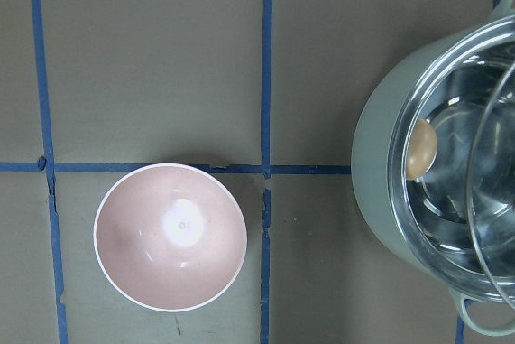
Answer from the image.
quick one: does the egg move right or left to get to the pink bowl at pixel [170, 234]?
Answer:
Left
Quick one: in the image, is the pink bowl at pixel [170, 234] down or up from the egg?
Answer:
Down
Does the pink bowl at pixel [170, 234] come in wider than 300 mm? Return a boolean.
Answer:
False
